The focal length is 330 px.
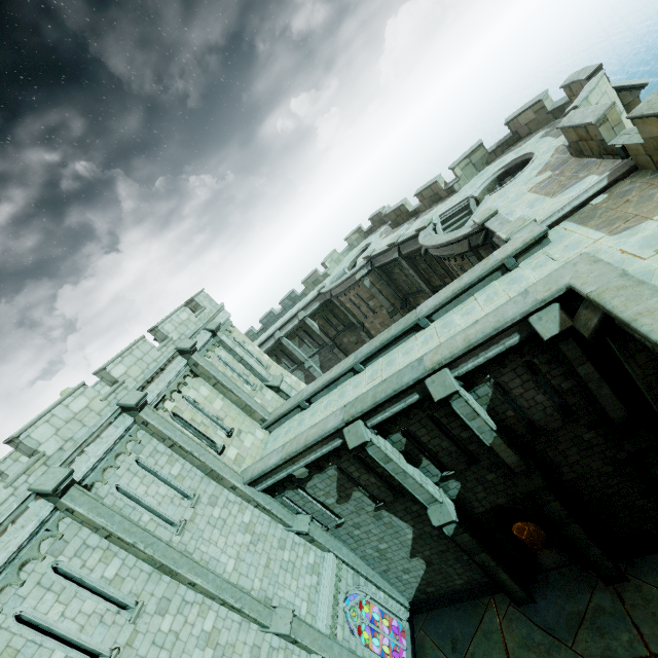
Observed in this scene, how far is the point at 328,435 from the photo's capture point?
11000 millimetres

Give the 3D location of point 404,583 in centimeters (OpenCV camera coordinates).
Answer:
(336, 1131, 1462)

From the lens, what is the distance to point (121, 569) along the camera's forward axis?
9031 mm

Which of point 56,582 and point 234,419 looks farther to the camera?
point 234,419

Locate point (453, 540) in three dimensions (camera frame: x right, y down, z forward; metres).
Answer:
(4.49, 7.60, 11.84)

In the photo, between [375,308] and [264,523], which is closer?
[264,523]

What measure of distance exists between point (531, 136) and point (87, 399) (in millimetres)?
24826

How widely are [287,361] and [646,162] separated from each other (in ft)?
102

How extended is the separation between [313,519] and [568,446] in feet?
32.5

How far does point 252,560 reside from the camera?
11617 mm

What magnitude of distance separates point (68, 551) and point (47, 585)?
2.37 feet

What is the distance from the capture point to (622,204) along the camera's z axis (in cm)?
922

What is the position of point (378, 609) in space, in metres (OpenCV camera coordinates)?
(2.18, 12.23, 14.37)

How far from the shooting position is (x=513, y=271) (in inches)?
423

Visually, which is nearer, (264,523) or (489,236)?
(264,523)

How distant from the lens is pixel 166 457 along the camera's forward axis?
11688mm

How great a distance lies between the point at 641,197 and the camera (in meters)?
8.85

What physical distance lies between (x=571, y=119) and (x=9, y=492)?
2016 centimetres

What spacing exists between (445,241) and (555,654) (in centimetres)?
1611

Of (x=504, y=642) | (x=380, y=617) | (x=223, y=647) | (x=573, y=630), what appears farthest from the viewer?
(x=380, y=617)

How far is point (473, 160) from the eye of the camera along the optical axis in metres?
20.8

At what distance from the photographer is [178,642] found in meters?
8.95

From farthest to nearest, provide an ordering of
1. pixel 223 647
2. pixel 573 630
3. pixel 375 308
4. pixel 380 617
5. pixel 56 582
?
pixel 375 308 > pixel 380 617 > pixel 573 630 > pixel 223 647 > pixel 56 582
